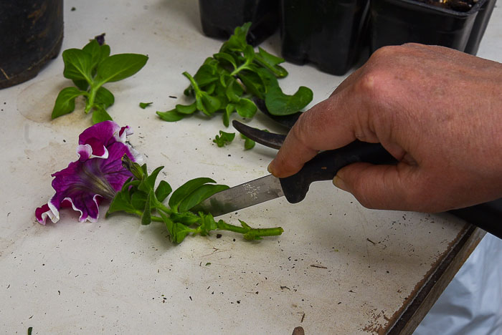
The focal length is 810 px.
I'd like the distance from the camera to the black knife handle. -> 50.4 cm
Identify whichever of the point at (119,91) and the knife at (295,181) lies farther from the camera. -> the point at (119,91)
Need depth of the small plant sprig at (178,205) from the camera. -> 57.5 cm
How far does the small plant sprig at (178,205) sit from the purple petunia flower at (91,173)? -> 6.9 cm
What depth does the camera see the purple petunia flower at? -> 58.5 cm
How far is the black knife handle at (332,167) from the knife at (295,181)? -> 3.1 cm
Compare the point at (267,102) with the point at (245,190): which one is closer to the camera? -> the point at (245,190)
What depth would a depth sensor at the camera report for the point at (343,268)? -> 55.0 cm
